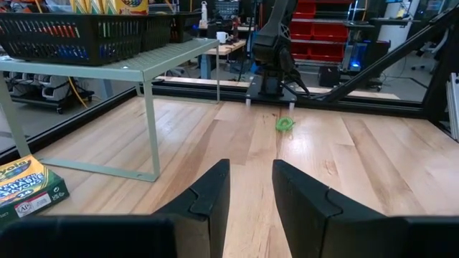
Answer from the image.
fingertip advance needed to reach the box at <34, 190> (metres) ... 0.130
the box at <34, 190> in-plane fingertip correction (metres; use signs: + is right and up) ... [-0.240, -0.100]
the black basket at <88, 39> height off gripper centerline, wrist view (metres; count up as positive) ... +0.063
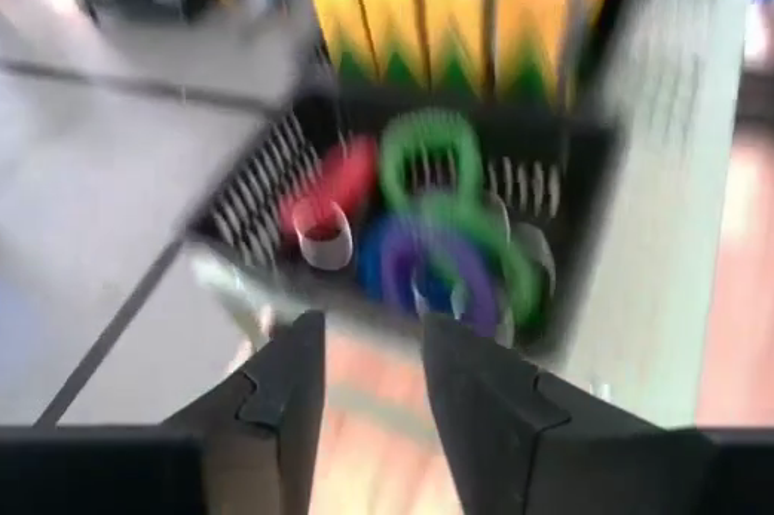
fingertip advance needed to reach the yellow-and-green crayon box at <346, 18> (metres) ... 0.159
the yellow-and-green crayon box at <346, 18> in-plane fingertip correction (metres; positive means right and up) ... [-0.004, +0.082]
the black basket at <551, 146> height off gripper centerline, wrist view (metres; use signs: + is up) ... +0.029
